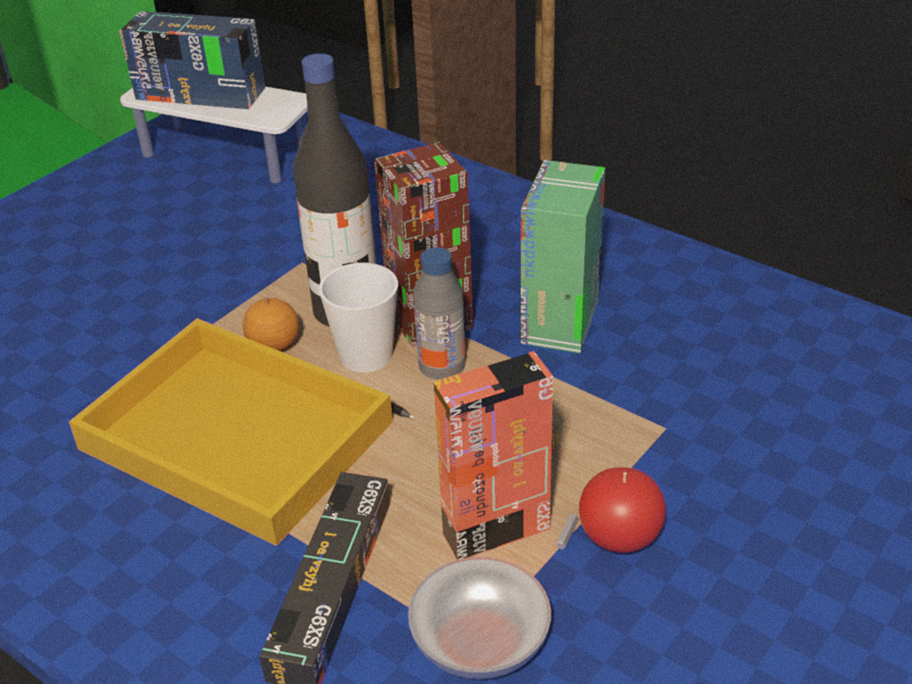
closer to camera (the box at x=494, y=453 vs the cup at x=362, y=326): The box
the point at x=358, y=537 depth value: 1.01 metres
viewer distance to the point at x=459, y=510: 1.00 metres
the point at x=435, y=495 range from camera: 1.10 metres
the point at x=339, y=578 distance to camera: 0.98 metres
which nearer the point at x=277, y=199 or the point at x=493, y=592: The point at x=493, y=592
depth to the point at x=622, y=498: 1.00 metres
